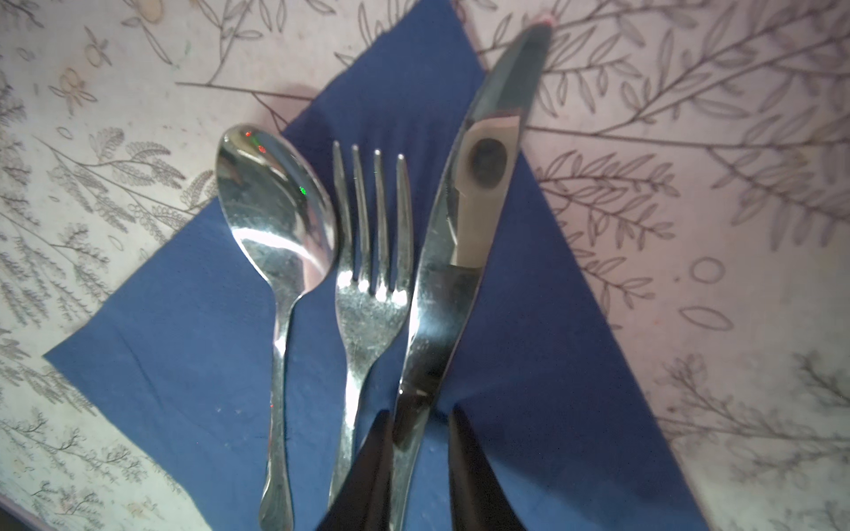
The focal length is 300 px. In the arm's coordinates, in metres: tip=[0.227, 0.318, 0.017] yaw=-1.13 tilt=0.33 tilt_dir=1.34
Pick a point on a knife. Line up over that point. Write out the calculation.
Knife: pixel (485, 148)
Going straight down, the gripper lands at: (417, 428)
Gap right in the image: about 0.017 m
Gap up in the image: about 0.078 m
Image right, in the arm's axes = (cos(yaw), sin(yaw)) = (cos(-1.13), sin(-1.13)) = (0.427, -0.904)
Image up, in the arm's axes = (-sin(yaw), cos(yaw)) = (0.904, 0.427)
Move = gap right * image right + gap up * image up = 0.017 * (0.427, -0.904) + 0.078 * (0.904, 0.427) = (0.078, 0.018) m
Goal = tip + move = (0.227, 0.318) + (0.078, 0.018) = (0.305, 0.336) m
Distance to move = sqrt(0.078^2 + 0.018^2) = 0.080 m
Lined up before moving (within 0.02 m)? 0.080 >= 0.02, so no
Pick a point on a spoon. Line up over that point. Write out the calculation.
Spoon: pixel (272, 196)
Going straight down, the gripper lands at: (417, 428)
Gap right in the image: about -0.034 m
Gap up in the image: about 0.068 m
Image right, in the arm's axes = (cos(yaw), sin(yaw)) = (cos(-1.13), sin(-1.13)) = (0.427, -0.904)
Image up, in the arm's axes = (-sin(yaw), cos(yaw)) = (0.904, 0.427)
Move = gap right * image right + gap up * image up = -0.034 * (0.427, -0.904) + 0.068 * (0.904, 0.427) = (0.047, 0.060) m
Goal = tip + move = (0.227, 0.318) + (0.047, 0.060) = (0.274, 0.378) m
Distance to move = sqrt(0.047^2 + 0.060^2) = 0.076 m
Lined up before moving (within 0.02 m)? 0.076 >= 0.02, so no
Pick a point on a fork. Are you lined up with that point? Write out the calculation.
Fork: pixel (370, 310)
Going straight down, the gripper lands at: (417, 428)
Gap right in the image: about -0.014 m
Gap up in the image: about 0.036 m
Image right, in the arm's axes = (cos(yaw), sin(yaw)) = (cos(-1.13), sin(-1.13)) = (0.427, -0.904)
Image up, in the arm's axes = (-sin(yaw), cos(yaw)) = (0.904, 0.427)
Move = gap right * image right + gap up * image up = -0.014 * (0.427, -0.904) + 0.036 * (0.904, 0.427) = (0.027, 0.028) m
Goal = tip + move = (0.227, 0.318) + (0.027, 0.028) = (0.254, 0.346) m
Distance to move = sqrt(0.027^2 + 0.028^2) = 0.039 m
Lined up (within 0.02 m)? 0.039 >= 0.02, so no
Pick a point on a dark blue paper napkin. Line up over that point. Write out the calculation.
Dark blue paper napkin: pixel (169, 358)
Going straight down, the gripper lands at: (417, 428)
Gap right in the image: about -0.101 m
Gap up in the image: about 0.008 m
Image right, in the arm's axes = (cos(yaw), sin(yaw)) = (cos(-1.13), sin(-1.13)) = (0.427, -0.904)
Image up, in the arm's axes = (-sin(yaw), cos(yaw)) = (0.904, 0.427)
Move = gap right * image right + gap up * image up = -0.101 * (0.427, -0.904) + 0.008 * (0.904, 0.427) = (-0.036, 0.095) m
Goal = tip + move = (0.227, 0.318) + (-0.036, 0.095) = (0.191, 0.413) m
Distance to move = sqrt((-0.036)^2 + 0.095^2) = 0.102 m
Lined up before moving (within 0.02 m)? 0.102 >= 0.02, so no
